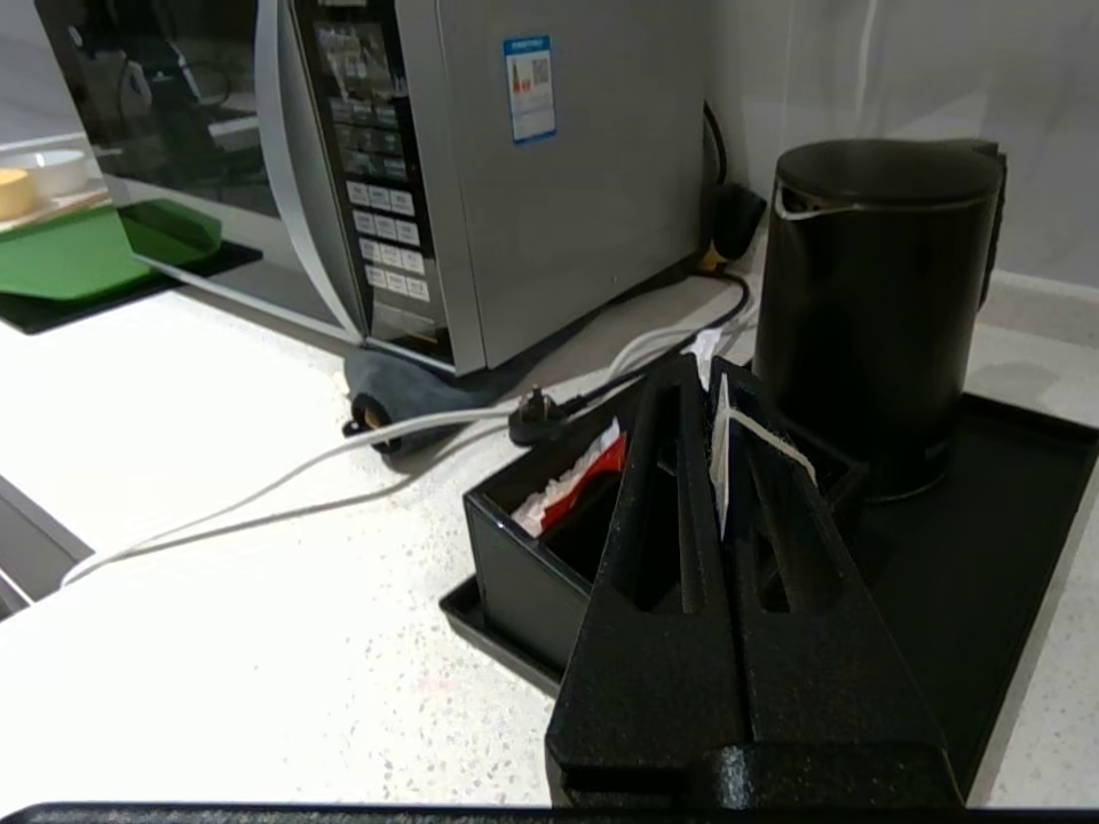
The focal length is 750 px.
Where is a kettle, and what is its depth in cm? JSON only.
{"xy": [879, 310], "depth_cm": 38.3}
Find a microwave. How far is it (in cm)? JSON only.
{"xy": [546, 173], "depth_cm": 53.2}
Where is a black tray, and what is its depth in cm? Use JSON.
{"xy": [1038, 538], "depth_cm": 40.7}
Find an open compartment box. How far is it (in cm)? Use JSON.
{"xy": [546, 551], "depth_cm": 30.3}
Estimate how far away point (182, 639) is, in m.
0.369
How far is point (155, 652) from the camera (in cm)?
36.1
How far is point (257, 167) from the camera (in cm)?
55.0
